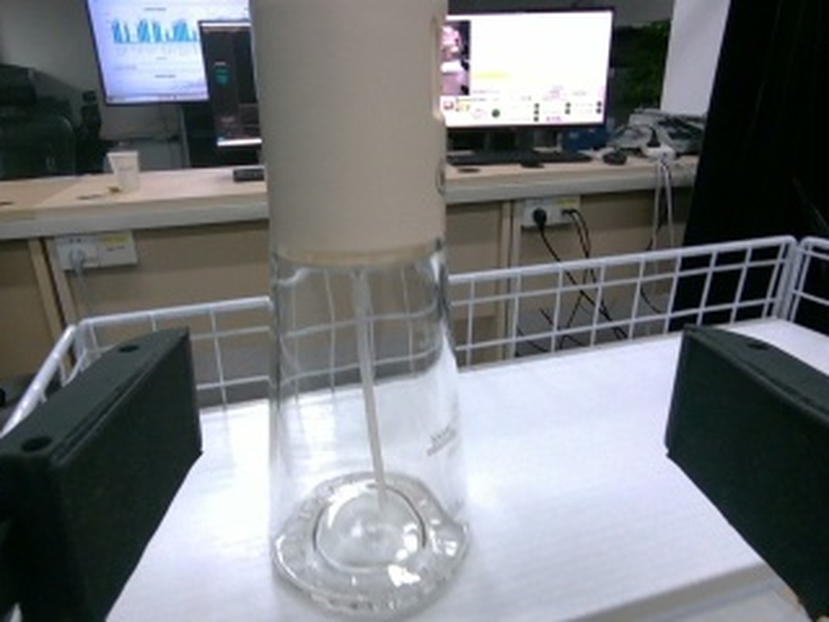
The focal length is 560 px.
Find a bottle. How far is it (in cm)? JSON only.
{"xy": [366, 472], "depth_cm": 14.5}
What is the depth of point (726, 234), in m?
1.315
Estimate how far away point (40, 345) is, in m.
1.400
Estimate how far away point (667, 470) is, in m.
0.214
